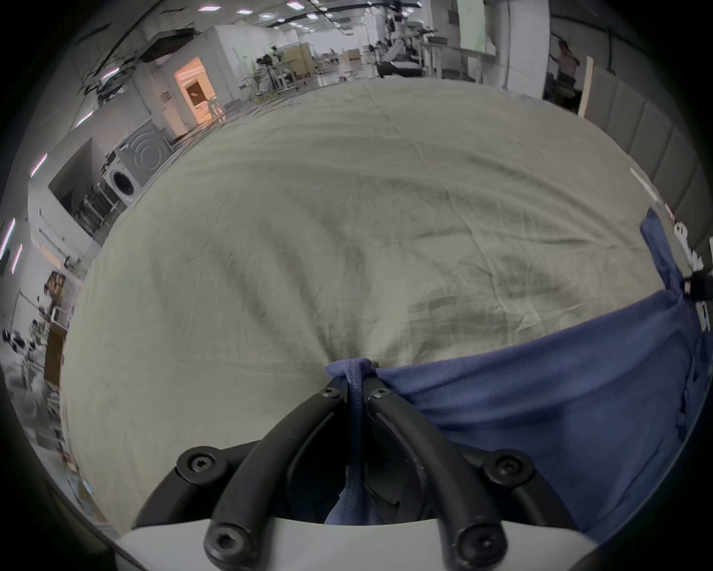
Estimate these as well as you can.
the spot at pixel (260,164) or the spot at pixel (310,309) farther away	The spot at pixel (260,164).
depth reading for the spot at pixel (350,342)	9.9 centimetres.
lens-to-spot at pixel (362,247) distance	12.3 centimetres.
viewer distance to the spot at pixel (539,329)	8.6 centimetres.
camera-to-spot at pixel (324,281) distance	11.5 centimetres.
lens-to-spot at pixel (251,173) distance	19.8 centimetres.
